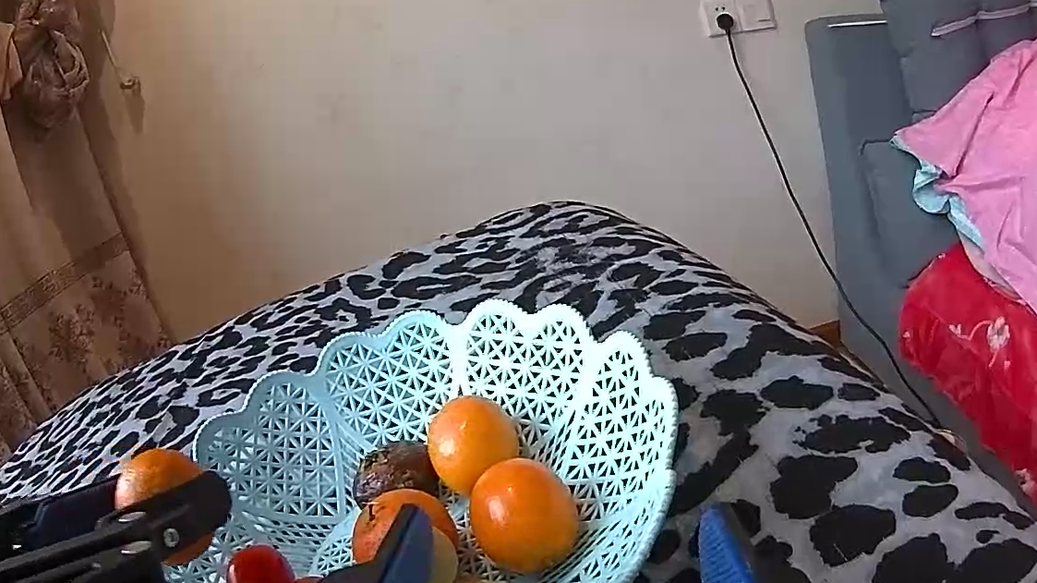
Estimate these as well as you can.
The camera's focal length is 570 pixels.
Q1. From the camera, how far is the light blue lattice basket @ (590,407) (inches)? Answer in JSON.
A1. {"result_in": 9.0}

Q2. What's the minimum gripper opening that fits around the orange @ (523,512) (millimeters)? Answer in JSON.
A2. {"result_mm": 36}

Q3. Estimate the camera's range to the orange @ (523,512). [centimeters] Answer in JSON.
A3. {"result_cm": 18.3}

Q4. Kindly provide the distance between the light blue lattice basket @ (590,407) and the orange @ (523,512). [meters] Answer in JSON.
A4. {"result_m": 0.061}

